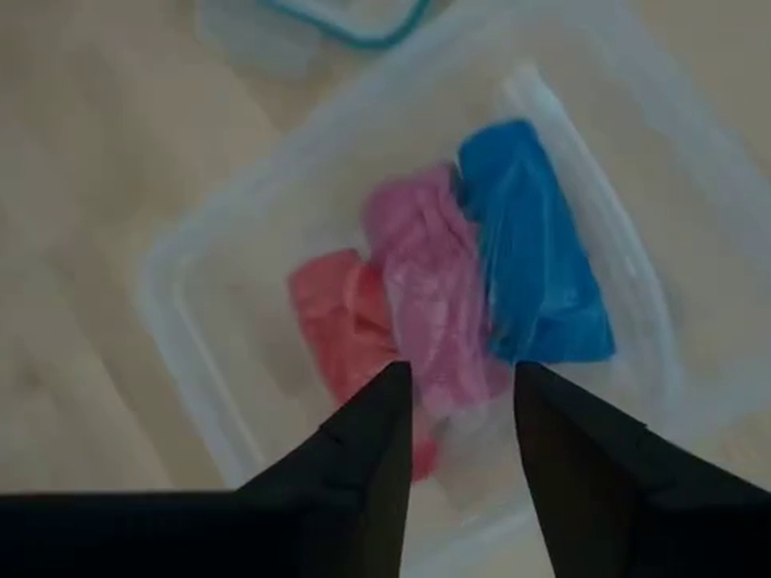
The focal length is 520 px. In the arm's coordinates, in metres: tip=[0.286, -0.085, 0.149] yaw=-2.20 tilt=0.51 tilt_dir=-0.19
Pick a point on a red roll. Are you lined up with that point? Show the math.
Red roll: pixel (346, 313)
Going straight down, the gripper lands at: (500, 362)
Gap right in the picture ~ -0.068 m
Gap up in the picture ~ 0.021 m
Picture right, in the arm's axes = (cos(yaw), sin(yaw)) = (cos(-2.20), sin(-2.20)) = (-0.589, -0.808)
Picture up, in the arm's axes = (-sin(yaw), cos(yaw)) = (0.808, -0.589)
Move = gap right * picture right + gap up * picture up = -0.068 * (-0.589, -0.808) + 0.021 * (0.808, -0.589) = (0.057, 0.043) m
Goal = tip + move = (0.286, -0.085) + (0.057, 0.043) = (0.343, -0.042) m
Length of the move = sqrt(0.057**2 + 0.043**2) = 0.071 m
Lined up (within 0.02 m)? 0.071 >= 0.02, so no
